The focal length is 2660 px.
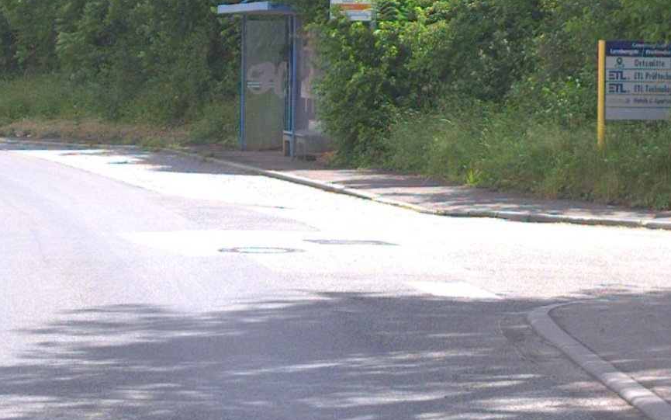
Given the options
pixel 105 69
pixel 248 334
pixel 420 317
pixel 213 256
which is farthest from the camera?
pixel 105 69

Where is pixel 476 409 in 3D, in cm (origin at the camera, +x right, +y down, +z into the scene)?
(64, 89, 1202)

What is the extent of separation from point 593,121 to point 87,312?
873 inches

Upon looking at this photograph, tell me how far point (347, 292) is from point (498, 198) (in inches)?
676

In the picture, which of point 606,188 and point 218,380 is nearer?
point 218,380

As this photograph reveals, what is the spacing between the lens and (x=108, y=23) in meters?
71.5

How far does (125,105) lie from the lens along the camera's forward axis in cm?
6785

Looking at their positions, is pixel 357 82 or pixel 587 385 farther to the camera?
pixel 357 82

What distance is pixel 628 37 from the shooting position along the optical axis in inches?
1453

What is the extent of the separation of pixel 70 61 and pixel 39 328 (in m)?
61.6

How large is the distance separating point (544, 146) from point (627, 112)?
7.21 ft

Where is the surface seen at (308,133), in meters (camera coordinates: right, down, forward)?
(-0.51, -1.42, 49.66)

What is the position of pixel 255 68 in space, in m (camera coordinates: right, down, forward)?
(-1.84, -3.24, 61.23)

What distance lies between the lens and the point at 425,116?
4444 cm

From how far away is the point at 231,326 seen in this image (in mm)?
16170

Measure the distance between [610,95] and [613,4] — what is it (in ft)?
4.79

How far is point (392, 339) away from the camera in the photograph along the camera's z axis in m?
15.3

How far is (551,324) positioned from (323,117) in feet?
119

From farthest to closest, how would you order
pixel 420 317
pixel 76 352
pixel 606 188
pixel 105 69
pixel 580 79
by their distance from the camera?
pixel 105 69 > pixel 580 79 > pixel 606 188 > pixel 420 317 > pixel 76 352

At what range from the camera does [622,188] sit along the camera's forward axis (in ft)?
114

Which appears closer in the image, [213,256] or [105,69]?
[213,256]

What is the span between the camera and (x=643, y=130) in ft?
118

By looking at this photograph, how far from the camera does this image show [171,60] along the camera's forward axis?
220 ft
